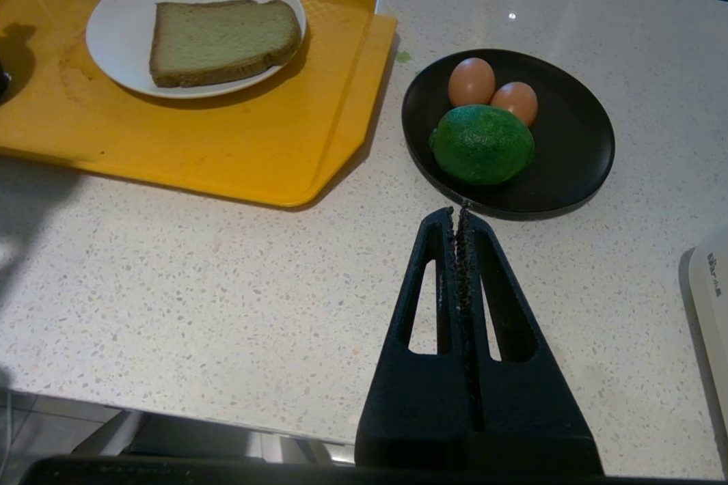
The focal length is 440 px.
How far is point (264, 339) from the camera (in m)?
0.315
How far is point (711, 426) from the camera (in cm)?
31.8
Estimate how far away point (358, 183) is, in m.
0.385
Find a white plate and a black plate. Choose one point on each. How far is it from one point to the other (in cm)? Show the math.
White plate: at (116, 38), depth ≈ 41.7 cm
Black plate: at (562, 178), depth ≈ 39.9 cm
Gap across the image ≈ 44.1 cm
Depth gap = 41.7 − 39.9 = 1.8 cm
Straight-line distance = √(gap across the image² + depth gap²) = √(44.1² + 1.8²) = 44.1 cm
